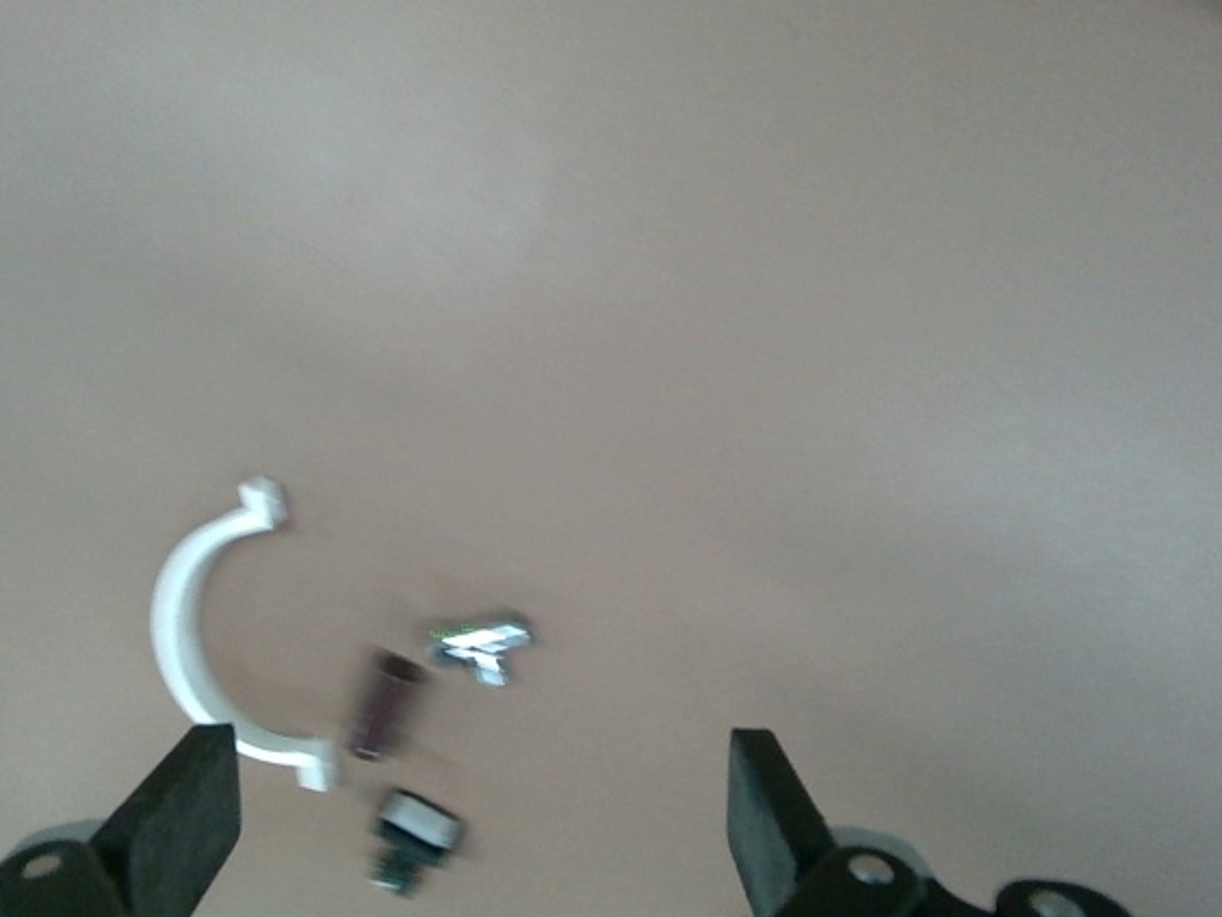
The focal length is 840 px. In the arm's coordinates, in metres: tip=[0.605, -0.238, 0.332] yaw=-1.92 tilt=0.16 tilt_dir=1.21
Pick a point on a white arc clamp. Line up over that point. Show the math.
White arc clamp: pixel (193, 631)
Spot straight below the gripper: (609, 513)
Gap right in the image ~ -0.276 m
Gap up in the image ~ -0.084 m
Image right, in the arm's axes = (cos(yaw), sin(yaw)) = (cos(-1.92), sin(-1.92)) = (-0.342, -0.940)
Image up, in the arm's axes = (-sin(yaw), cos(yaw)) = (0.940, -0.342)
Move = gap right * image right + gap up * image up = -0.276 * (-0.342, -0.940) + (-0.084) * (0.940, -0.342) = (0.015, 0.288) m
Target = tip + move = (0.605, -0.238) + (0.015, 0.288) = (0.620, 0.050) m
Distance to move = sqrt(0.015**2 + 0.288**2) = 0.288 m
Already lined up (within 0.02 m)? 0.288 >= 0.02, so no
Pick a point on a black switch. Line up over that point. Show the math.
Black switch: pixel (410, 835)
Spot straight below the gripper: (609, 513)
Gap right in the image ~ -0.122 m
Gap up in the image ~ -0.199 m
Image right, in the arm's axes = (cos(yaw), sin(yaw)) = (cos(-1.92), sin(-1.92)) = (-0.342, -0.940)
Image up, in the arm's axes = (-sin(yaw), cos(yaw)) = (0.940, -0.342)
Move = gap right * image right + gap up * image up = -0.122 * (-0.342, -0.940) + (-0.199) * (0.940, -0.342) = (-0.145, 0.183) m
Target = tip + move = (0.605, -0.238) + (-0.145, 0.183) = (0.460, -0.055) m
Distance to move = sqrt((-0.145)**2 + 0.183**2) = 0.233 m
Already lined up (within 0.02 m)? 0.233 >= 0.02, so no
